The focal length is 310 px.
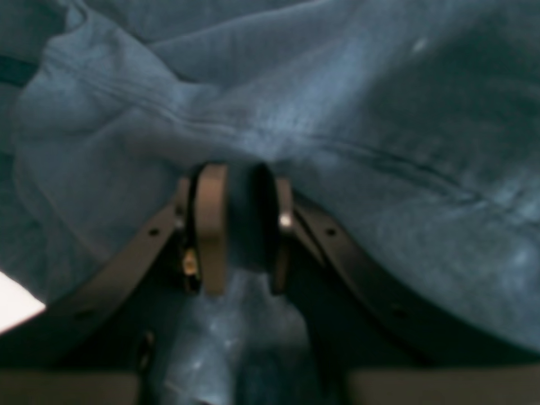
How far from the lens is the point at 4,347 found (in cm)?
4.5

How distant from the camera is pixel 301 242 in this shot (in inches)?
3.20

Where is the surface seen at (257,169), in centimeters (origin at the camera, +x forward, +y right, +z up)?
(10.7, -0.5, 1.1)

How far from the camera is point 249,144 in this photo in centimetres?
10.7

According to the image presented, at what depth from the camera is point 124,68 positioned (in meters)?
0.120

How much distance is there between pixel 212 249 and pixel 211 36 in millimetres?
83

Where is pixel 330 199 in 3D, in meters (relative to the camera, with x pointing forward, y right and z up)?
(0.105, 0.020, 0.001)

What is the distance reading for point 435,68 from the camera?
0.106 m

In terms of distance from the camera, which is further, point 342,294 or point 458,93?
point 458,93

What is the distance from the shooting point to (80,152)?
12.4 centimetres

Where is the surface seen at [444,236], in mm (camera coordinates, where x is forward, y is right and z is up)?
(100, 54, -11)

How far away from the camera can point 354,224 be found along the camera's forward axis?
0.337ft

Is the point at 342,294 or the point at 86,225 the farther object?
the point at 86,225

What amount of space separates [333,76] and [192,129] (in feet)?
0.173

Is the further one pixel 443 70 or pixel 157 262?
pixel 443 70

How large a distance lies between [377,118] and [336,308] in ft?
0.223

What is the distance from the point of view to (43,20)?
135 mm

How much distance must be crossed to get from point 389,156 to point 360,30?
0.143 feet

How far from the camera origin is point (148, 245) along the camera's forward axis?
73mm
